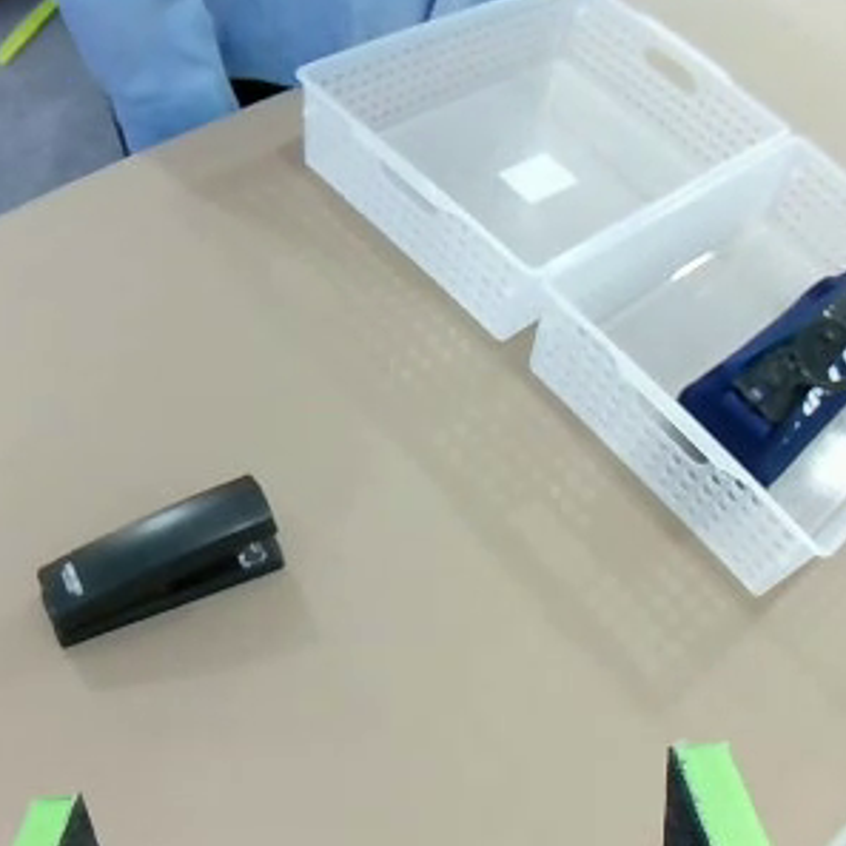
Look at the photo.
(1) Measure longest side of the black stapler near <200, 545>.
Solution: approx. 0.115 m
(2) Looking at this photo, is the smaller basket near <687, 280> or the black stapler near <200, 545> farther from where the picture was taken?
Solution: the smaller basket
